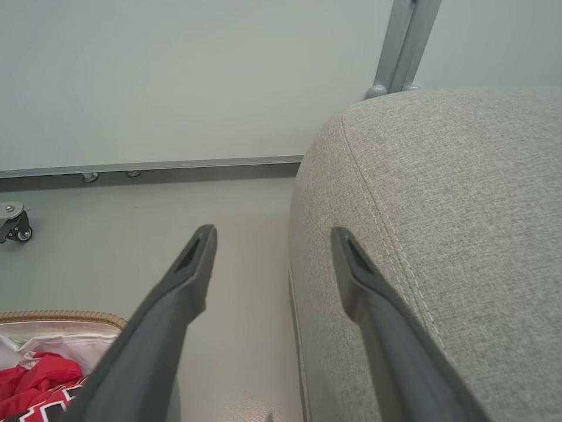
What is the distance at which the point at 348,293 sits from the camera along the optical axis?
8.5 cm

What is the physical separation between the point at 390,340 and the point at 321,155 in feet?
0.821

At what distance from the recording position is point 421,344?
63 mm

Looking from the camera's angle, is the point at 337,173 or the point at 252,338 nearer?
the point at 337,173

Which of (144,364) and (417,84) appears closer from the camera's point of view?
(144,364)

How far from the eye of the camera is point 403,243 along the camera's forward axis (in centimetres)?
18.8

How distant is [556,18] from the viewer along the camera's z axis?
1.691ft

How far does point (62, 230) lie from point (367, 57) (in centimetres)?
72.3

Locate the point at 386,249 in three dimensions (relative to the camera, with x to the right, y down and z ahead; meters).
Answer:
(0.069, 0.025, 0.193)

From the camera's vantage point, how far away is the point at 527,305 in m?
0.143

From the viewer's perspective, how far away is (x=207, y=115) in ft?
1.894

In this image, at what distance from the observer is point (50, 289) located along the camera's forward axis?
1.646 feet

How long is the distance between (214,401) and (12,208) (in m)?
0.548

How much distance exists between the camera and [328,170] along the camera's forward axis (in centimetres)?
27.9

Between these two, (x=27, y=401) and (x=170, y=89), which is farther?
(x=170, y=89)

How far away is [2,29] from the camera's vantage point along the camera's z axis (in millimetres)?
415

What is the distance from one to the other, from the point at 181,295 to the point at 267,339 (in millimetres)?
424

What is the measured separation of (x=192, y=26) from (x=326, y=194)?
397 millimetres

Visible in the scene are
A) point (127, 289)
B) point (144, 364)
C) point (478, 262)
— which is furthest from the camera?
point (127, 289)

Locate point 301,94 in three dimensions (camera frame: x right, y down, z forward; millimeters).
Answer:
(40, -231, 571)

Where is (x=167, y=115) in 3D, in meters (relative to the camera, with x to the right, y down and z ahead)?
(-0.231, -0.193, 0.566)

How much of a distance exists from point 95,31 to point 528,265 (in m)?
0.615

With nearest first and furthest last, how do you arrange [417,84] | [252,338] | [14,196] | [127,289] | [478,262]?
[478,262] → [252,338] → [127,289] → [417,84] → [14,196]
